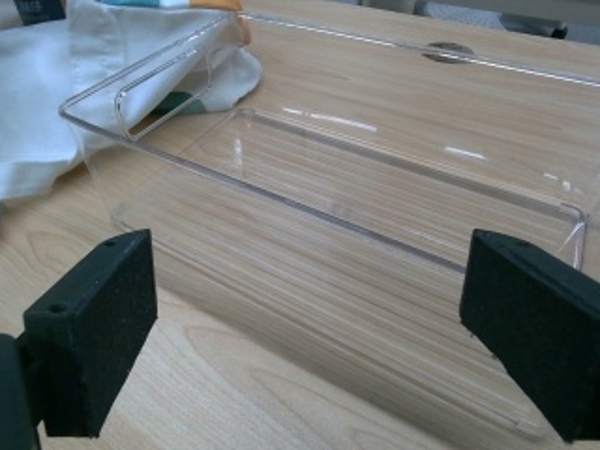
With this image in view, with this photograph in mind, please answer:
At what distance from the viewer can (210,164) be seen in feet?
0.96

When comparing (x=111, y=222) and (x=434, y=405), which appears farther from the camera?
(x=111, y=222)

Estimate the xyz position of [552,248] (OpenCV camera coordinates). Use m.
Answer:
(0.143, 0.013, 0.241)

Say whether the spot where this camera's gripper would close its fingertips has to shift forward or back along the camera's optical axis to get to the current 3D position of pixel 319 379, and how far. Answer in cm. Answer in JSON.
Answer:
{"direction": "forward", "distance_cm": 7.0}

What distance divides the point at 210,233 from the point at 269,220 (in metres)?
0.04

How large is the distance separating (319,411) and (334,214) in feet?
0.40

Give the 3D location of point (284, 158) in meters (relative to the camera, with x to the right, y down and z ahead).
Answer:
(-0.012, -0.049, 0.298)

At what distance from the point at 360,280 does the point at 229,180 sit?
10.0 centimetres

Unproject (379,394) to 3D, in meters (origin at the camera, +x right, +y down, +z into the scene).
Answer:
(0.034, 0.074, 0.179)

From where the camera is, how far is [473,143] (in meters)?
0.31

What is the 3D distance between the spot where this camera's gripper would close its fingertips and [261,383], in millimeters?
95

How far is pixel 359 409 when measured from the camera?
0.17 m

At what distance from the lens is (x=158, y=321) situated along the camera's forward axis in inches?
7.90

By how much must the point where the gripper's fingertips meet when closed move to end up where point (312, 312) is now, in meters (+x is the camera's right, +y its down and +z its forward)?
(0.005, 0.038, 0.094)

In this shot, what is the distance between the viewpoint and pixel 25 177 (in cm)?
24.4

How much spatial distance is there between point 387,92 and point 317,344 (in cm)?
25.1

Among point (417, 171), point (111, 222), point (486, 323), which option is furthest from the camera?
point (417, 171)

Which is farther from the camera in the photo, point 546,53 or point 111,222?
point 546,53

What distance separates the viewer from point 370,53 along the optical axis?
1.384ft

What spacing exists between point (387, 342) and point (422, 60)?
12.40 inches

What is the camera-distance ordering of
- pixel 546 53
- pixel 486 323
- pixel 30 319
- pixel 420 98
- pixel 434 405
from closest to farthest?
1. pixel 30 319
2. pixel 486 323
3. pixel 434 405
4. pixel 420 98
5. pixel 546 53

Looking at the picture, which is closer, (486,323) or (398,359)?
(486,323)

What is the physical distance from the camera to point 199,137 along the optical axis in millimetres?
313

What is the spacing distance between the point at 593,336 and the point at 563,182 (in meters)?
0.25

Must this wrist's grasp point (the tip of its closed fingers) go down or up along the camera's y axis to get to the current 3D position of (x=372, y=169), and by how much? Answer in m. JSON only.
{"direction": "up", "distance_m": 0.045}

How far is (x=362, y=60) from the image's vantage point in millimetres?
408

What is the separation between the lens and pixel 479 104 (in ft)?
1.15
